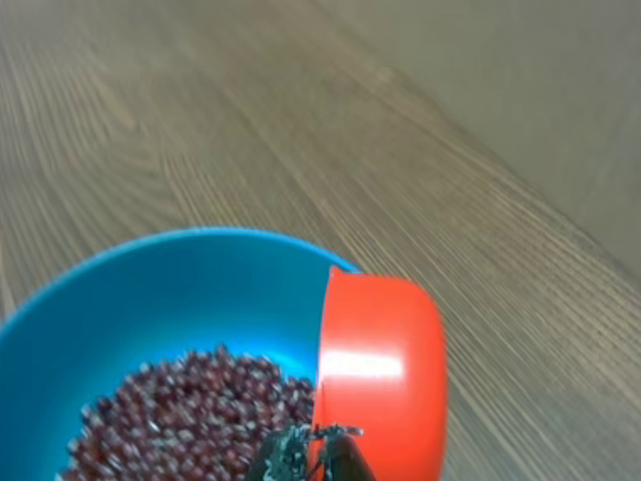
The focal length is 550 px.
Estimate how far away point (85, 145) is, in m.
0.443
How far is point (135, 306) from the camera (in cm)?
24.5
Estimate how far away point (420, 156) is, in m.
0.449
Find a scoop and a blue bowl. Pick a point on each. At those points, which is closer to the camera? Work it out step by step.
Scoop: at (383, 375), depth ≈ 12.5 cm
Blue bowl: at (191, 289), depth ≈ 25.1 cm
Compare the depths: 12.5 < 25.1
Closer to the camera: scoop
